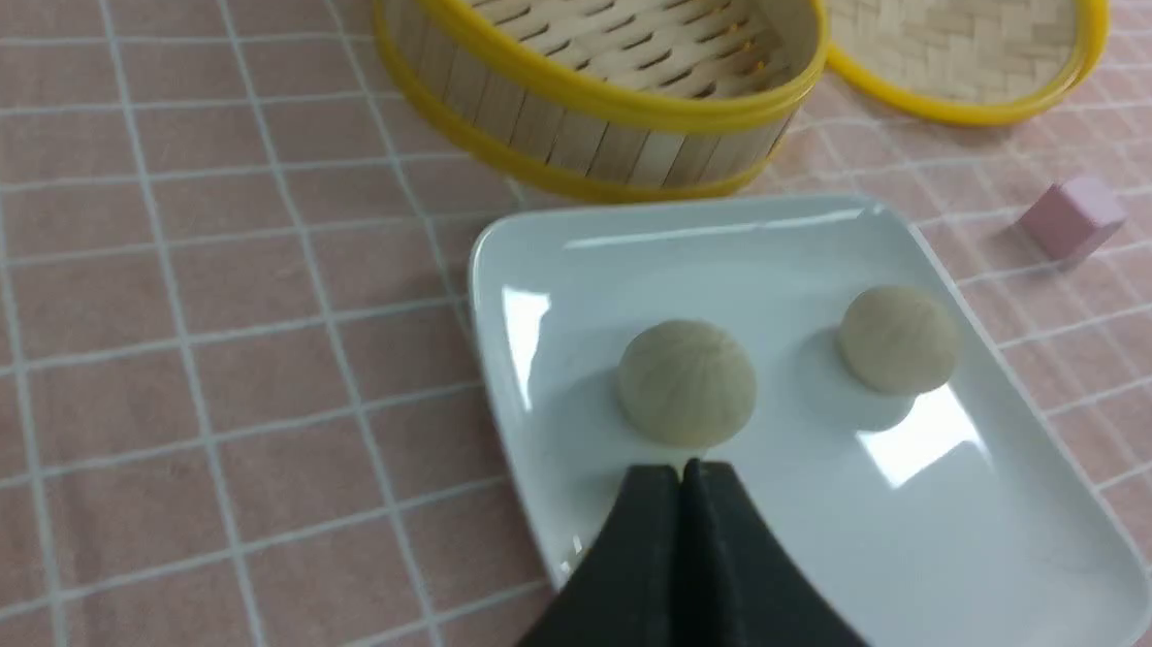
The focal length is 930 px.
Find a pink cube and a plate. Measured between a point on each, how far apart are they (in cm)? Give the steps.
Pink cube: at (1072, 220), depth: about 51.5 cm
Plate: at (938, 521), depth: about 37.9 cm
Offset across the image: about 17.6 cm
Depth offset = 51.5 - 37.9 = 13.6 cm
Distance = sqrt(offset across the image^2 + depth offset^2) = sqrt(17.6^2 + 13.6^2) = 22.2 cm
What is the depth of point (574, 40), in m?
0.454
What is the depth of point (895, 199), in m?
0.517
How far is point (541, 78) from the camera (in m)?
0.380
